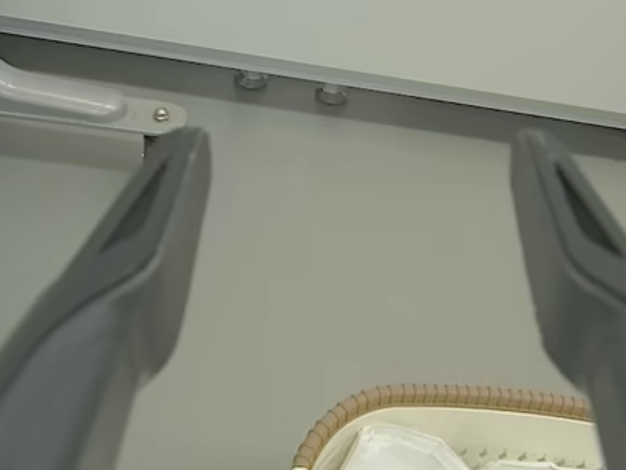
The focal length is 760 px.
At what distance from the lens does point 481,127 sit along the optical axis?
0.875m

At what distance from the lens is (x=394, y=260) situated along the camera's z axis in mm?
721

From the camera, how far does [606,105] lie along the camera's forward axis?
0.796 metres

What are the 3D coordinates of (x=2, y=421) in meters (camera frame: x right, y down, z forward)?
(-0.028, 0.017, 0.072)

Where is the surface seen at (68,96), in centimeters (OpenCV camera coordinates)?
(-22.1, -12.6, 68.0)

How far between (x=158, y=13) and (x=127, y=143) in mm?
136

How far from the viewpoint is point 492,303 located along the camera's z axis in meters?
0.701

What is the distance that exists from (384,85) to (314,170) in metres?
0.119

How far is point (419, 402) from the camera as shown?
0.457 meters

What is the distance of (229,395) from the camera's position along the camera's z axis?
0.606 metres

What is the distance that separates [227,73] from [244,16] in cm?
14.6

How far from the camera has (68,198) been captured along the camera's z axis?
2.346 ft

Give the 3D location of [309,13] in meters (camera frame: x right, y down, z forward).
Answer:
(-0.002, -0.222, 0.731)

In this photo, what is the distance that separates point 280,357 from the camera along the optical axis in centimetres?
63.4

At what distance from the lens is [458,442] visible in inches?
18.94
